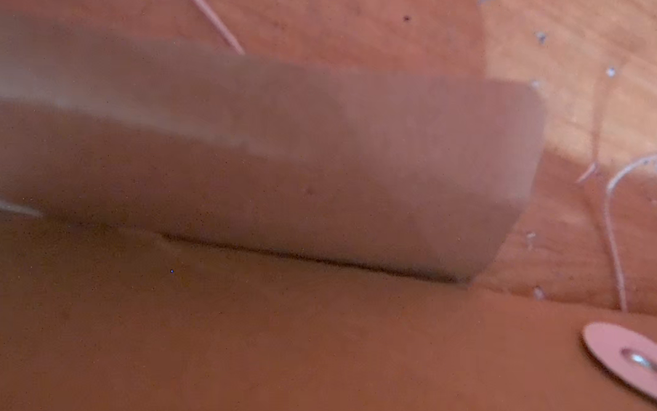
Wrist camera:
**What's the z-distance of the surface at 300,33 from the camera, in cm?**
8.0

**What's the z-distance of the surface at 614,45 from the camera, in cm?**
9.4

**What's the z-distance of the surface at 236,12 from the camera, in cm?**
7.8

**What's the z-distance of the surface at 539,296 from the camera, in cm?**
10.1

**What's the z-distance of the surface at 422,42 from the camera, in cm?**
8.5

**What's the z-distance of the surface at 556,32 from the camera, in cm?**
9.0

